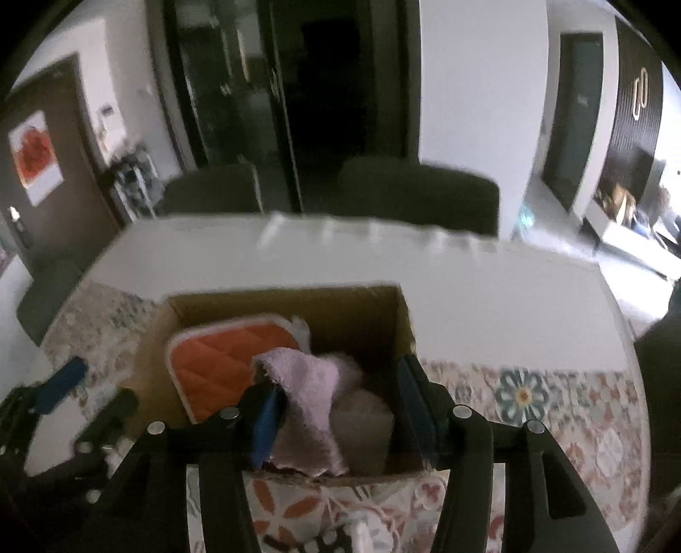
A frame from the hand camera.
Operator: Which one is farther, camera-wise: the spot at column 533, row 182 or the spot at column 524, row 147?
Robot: The spot at column 533, row 182 is the more distant one.
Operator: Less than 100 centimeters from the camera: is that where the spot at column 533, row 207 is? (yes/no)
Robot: no
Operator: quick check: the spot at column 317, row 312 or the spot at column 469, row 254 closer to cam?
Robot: The spot at column 317, row 312, I think.
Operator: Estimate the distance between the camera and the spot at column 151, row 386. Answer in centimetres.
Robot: The depth is 18.4 centimeters.
